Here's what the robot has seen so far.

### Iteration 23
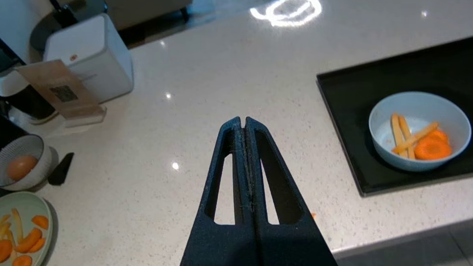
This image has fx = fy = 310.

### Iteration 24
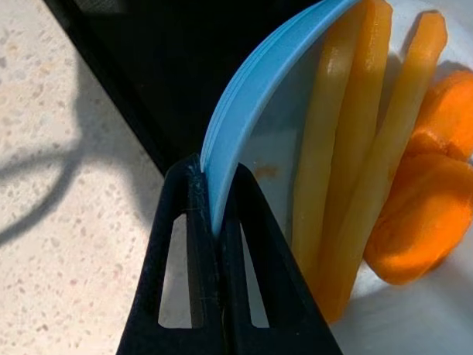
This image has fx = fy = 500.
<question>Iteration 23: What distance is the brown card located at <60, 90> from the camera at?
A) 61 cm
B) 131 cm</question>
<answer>A</answer>
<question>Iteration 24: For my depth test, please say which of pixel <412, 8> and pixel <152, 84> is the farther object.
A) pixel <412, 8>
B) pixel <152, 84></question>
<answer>B</answer>
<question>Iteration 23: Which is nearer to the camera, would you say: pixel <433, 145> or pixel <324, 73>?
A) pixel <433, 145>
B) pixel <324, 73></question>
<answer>A</answer>
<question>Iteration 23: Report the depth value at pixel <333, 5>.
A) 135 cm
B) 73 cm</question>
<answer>B</answer>
